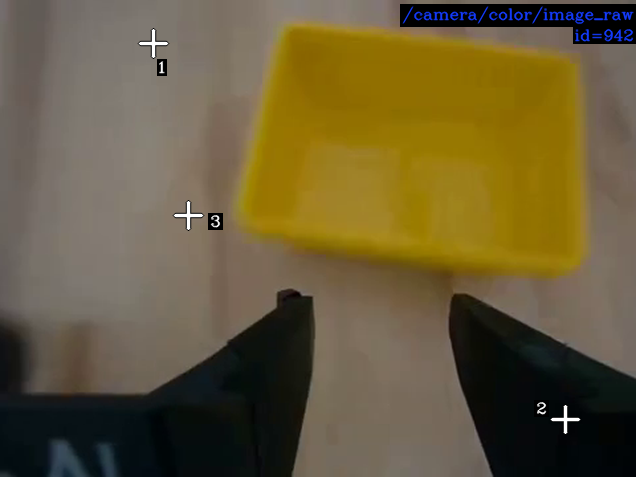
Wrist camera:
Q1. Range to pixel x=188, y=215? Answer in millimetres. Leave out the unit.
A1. 273

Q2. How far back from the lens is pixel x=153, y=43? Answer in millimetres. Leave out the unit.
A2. 317

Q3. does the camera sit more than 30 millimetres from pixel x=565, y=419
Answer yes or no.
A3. Yes

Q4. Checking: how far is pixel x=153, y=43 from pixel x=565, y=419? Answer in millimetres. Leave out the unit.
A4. 343

